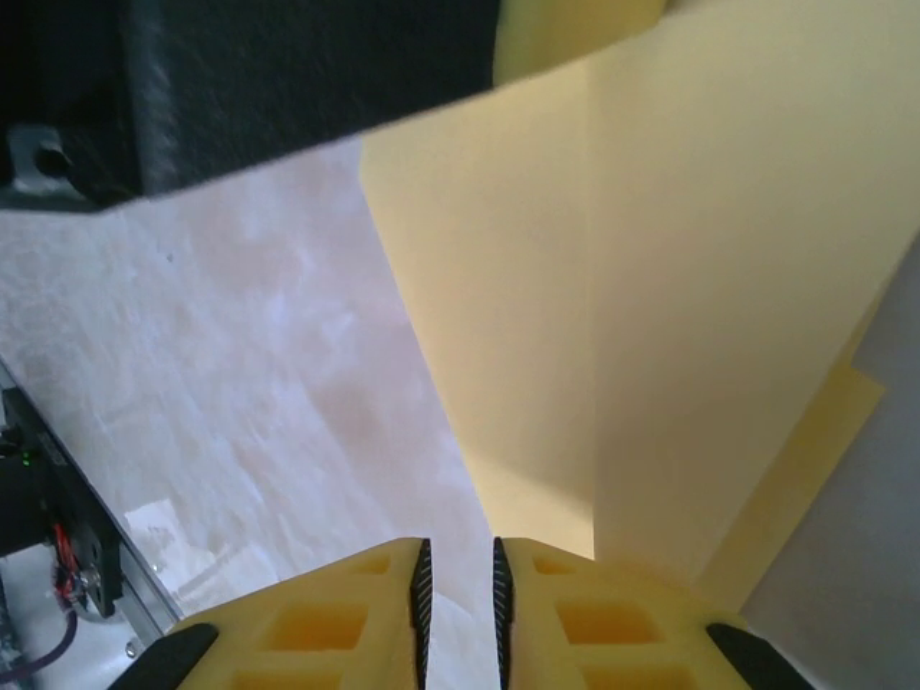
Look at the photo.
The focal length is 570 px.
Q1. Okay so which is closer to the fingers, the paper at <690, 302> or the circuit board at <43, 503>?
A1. paper

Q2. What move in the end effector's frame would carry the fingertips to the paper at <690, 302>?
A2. 0.035 m right / 0.042 m up / 0.012 m forward

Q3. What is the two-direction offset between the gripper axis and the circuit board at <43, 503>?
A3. 0.267 m left / 0.172 m down

